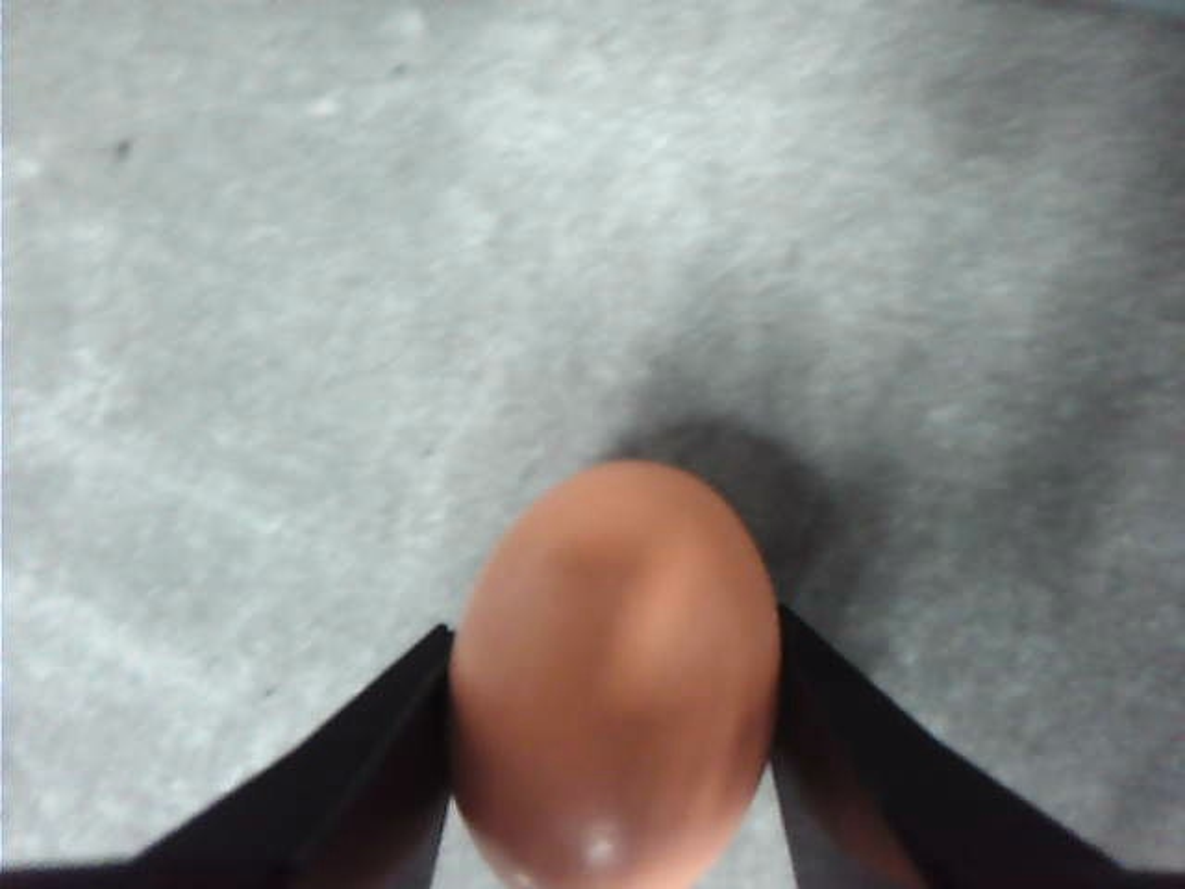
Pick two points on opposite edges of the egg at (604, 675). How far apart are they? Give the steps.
Actual span ≈ 3.8 cm
Endpoints: (450, 675), (778, 675)
Span in pixels = 778 - 450 = 328 px
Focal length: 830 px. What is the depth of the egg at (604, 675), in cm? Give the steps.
Depth = focal length × actual span / span in pixels = 830 × 3.8 / 328 = 9.6 cm
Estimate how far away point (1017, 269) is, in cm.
11.9
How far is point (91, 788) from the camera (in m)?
0.159
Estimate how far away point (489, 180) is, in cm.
13.9
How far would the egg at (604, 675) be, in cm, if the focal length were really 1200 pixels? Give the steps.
Depth = focal length × actual span / span in pixels = 1200 × 3.8 / 328 = 13.9 cm
